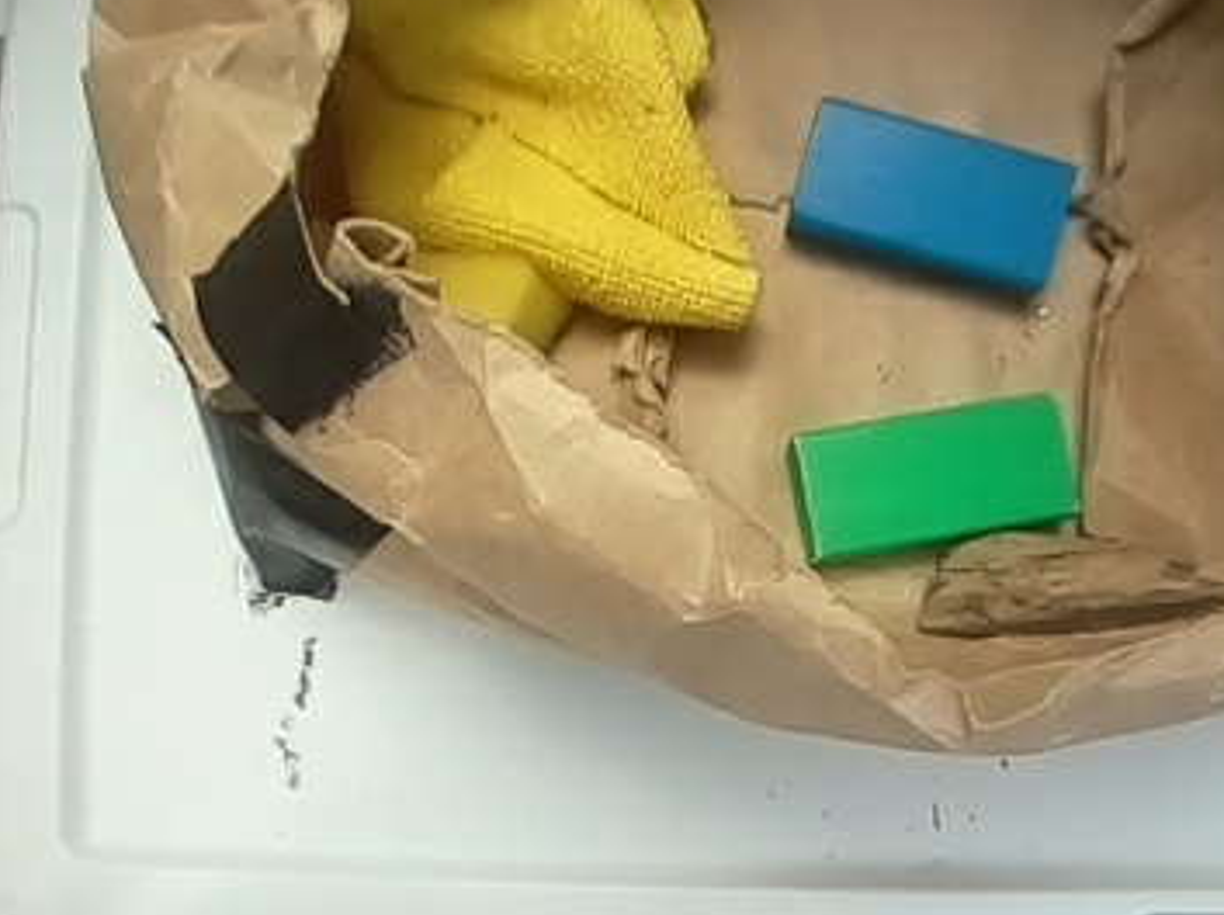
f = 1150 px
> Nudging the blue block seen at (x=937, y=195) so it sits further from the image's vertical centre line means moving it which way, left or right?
right
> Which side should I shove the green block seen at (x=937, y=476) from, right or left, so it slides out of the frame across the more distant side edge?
right
